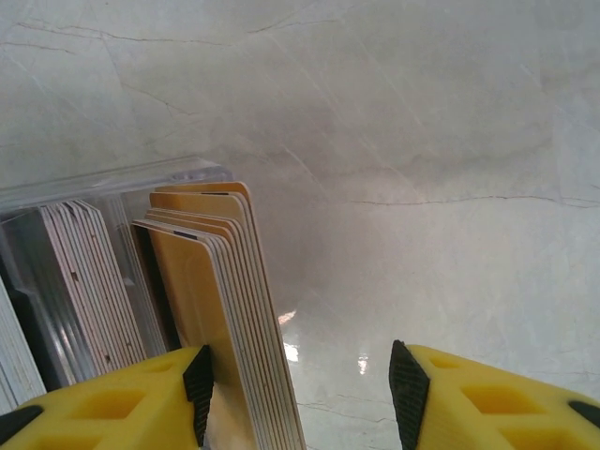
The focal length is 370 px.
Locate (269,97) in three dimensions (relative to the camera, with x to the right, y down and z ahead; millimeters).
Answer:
(-10, -47, 136)

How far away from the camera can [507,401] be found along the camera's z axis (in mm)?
68

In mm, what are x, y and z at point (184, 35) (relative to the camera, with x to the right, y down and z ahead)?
(-40, -68, 130)

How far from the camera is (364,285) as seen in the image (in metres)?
0.154

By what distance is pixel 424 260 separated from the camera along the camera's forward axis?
0.152 m

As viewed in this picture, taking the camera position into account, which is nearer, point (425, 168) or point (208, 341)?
point (208, 341)

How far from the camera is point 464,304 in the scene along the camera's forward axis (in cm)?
15.7

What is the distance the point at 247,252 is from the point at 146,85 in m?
0.090

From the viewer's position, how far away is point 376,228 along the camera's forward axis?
14.8 cm

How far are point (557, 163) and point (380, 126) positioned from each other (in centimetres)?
7.1

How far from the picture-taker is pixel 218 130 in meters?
0.139

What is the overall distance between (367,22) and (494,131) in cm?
6.3

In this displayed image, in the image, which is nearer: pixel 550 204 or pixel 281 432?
pixel 281 432

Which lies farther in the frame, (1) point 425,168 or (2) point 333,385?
(2) point 333,385

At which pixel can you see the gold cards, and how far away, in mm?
(211, 310), 85 mm

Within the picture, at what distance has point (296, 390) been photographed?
0.167 m

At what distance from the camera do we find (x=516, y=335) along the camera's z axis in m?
0.160

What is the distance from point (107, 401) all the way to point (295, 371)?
0.347 ft
